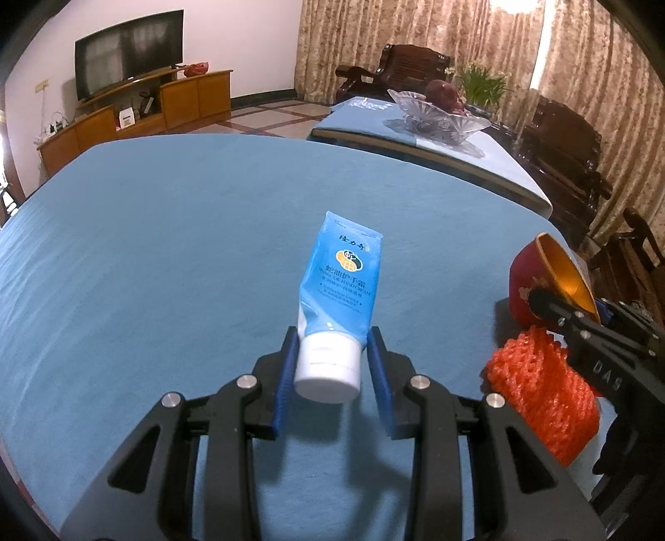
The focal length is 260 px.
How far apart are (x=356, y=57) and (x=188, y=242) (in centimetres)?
327.0

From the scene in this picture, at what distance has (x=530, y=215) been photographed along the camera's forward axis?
32.7 centimetres

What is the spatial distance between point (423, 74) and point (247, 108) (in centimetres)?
207.2

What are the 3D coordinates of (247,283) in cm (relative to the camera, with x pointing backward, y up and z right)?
(-17.9, -0.8, -6.3)

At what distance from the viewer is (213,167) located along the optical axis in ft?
0.99

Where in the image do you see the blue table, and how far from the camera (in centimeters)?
[166,250], 19.3 centimeters

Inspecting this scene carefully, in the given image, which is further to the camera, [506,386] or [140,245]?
[140,245]

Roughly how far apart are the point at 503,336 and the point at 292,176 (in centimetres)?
28.0

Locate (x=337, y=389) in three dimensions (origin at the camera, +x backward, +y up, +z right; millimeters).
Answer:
(-91, -44, 1)

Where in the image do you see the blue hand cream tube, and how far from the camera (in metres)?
[339,287], 0.128 metres

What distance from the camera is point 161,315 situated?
0.493ft

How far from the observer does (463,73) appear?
52.56 inches

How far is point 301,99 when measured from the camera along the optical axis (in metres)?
3.06

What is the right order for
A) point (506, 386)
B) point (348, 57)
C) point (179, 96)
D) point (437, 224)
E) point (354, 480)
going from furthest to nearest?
point (348, 57) > point (179, 96) > point (437, 224) > point (506, 386) > point (354, 480)

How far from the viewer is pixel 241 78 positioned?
230.3 centimetres

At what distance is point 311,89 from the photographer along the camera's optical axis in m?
2.88

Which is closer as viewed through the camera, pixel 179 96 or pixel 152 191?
pixel 152 191

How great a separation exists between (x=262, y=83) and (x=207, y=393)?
3646 millimetres

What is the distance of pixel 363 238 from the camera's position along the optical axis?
17.2 centimetres
